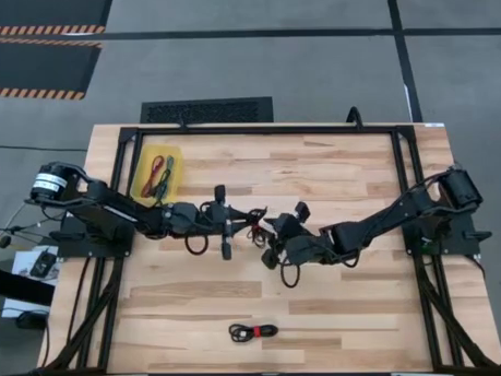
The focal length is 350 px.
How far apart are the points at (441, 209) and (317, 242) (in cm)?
24.6
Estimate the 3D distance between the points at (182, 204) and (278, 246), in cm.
25.5
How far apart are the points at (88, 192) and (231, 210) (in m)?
0.326
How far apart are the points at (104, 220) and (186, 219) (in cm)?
26.2
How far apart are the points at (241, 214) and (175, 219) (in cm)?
18.1
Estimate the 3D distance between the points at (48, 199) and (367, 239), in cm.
64.7
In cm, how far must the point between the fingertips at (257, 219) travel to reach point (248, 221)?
2.7
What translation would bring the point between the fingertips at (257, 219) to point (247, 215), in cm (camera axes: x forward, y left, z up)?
-1.0, 2.5, 1.0
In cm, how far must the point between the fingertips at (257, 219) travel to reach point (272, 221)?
4.2
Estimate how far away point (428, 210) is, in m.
0.657
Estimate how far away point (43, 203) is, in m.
0.674
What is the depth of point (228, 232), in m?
0.854
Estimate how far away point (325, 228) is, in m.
0.779
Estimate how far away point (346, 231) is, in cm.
76.1
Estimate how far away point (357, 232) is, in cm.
74.6
